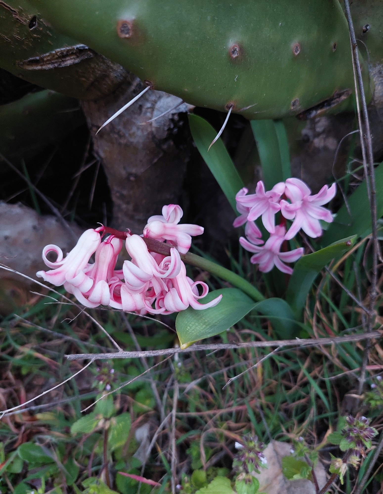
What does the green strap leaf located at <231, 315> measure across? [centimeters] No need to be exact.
3cm
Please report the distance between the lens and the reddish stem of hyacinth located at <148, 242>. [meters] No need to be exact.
0.28m
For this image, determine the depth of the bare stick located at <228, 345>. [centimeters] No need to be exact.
31cm
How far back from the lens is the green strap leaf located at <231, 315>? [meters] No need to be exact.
0.31m
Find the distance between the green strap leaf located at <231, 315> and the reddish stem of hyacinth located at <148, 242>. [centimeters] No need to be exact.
8cm
